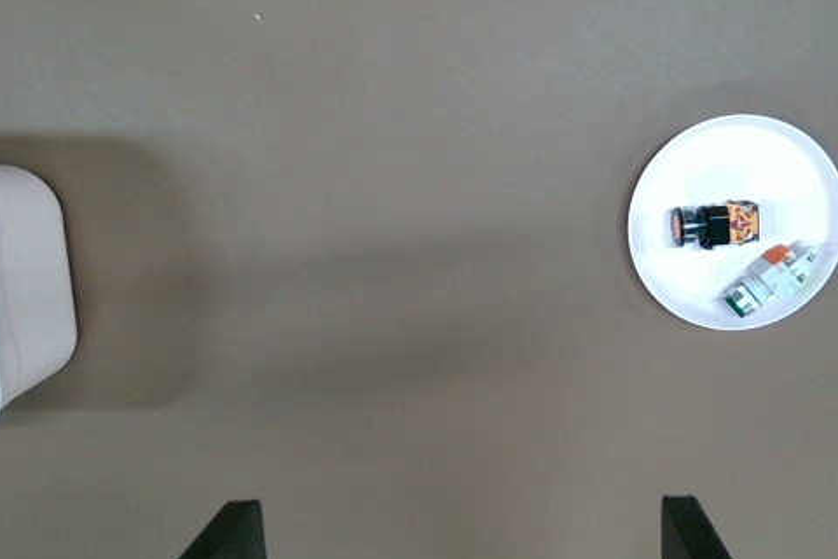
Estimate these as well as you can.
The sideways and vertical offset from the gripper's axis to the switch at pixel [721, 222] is 19.2 cm to the right and 4.8 cm up.
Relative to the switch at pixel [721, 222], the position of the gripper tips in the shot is lower.
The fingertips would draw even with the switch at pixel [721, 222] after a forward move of 40.1 cm.
